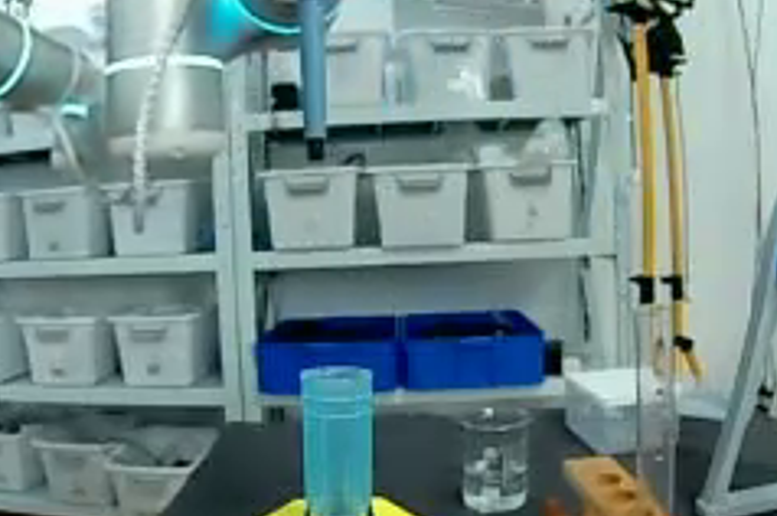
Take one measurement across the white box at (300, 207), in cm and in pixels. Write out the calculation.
Physical span: about 24.6 cm
Edge pixels: (269, 207), (354, 207)
Apparent span = 354 - 269 = 85 px
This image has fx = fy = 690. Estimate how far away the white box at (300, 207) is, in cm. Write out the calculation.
Depth = focal length * physical span / apparent span = 690 * 24.6 / 85 = 199.7 cm
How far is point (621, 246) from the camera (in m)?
1.949
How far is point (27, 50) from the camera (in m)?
0.685
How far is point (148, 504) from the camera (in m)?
1.964
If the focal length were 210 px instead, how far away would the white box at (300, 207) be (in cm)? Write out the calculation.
Depth = focal length * physical span / apparent span = 210 * 24.6 / 85 = 60.8 cm
